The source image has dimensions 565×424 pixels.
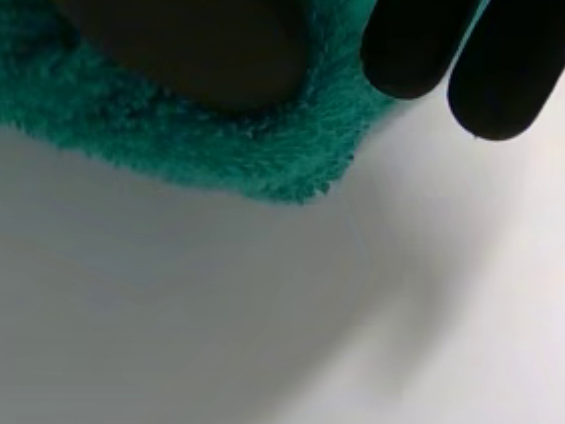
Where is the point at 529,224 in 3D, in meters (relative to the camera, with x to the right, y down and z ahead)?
(0.074, 0.004, 0.232)

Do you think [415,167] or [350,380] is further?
[415,167]

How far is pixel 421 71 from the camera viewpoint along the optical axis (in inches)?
5.16

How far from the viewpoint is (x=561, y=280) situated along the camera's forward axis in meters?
0.226

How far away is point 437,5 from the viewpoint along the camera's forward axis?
12.8 centimetres

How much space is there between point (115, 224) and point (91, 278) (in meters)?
0.012

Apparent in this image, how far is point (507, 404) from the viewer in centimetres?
18.8

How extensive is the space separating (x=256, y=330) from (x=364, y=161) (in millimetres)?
63

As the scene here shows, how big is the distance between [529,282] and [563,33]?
10.6 centimetres

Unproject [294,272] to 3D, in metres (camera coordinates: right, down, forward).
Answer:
(0.003, 0.013, 0.174)

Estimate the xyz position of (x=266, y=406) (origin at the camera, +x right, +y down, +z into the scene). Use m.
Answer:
(-0.002, 0.036, 0.153)

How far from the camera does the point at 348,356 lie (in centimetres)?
17.0

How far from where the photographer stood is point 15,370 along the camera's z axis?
0.133 meters

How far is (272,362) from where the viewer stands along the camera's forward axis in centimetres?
15.9

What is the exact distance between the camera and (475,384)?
18.6cm

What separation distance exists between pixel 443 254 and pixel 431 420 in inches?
1.85

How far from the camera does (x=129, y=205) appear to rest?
0.159 metres

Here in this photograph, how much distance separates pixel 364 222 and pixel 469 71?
6.8cm

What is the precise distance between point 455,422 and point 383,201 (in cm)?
5.7
